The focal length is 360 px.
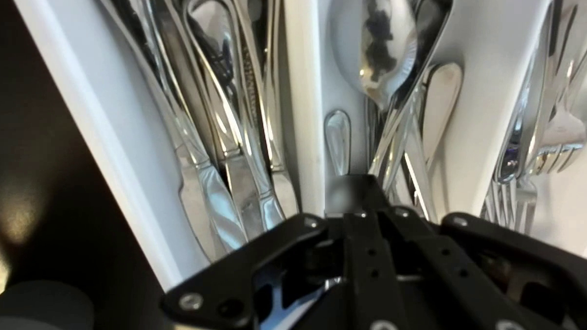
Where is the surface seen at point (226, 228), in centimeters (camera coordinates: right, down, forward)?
(-4.3, 4.1, 22.8)

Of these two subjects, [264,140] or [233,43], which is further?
[264,140]

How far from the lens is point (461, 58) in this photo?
18.6 centimetres

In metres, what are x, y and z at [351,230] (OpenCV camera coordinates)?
(0.019, 0.021, 0.116)

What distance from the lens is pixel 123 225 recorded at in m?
0.243

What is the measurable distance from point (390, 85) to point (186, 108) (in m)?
0.103

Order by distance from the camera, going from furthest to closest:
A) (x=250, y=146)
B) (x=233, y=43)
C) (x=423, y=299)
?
1. (x=250, y=146)
2. (x=233, y=43)
3. (x=423, y=299)

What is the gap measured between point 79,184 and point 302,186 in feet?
0.449

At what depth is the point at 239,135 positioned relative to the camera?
0.185 m

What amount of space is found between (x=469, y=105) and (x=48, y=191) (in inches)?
9.95

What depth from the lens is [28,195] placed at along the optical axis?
0.727 ft

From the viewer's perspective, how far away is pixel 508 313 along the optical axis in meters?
0.072

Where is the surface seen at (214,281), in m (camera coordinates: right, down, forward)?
(-0.021, 0.030, 0.093)

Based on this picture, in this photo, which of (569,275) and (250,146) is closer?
(569,275)

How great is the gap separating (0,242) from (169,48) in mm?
192

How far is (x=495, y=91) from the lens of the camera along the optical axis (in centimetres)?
17.7

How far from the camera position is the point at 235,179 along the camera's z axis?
0.673ft

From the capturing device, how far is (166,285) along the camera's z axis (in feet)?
0.673

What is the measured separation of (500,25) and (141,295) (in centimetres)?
30.1

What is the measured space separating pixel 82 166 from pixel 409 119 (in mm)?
193

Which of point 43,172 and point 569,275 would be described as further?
point 43,172

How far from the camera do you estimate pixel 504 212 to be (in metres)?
0.247

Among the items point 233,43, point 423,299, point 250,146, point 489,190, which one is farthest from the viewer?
point 489,190
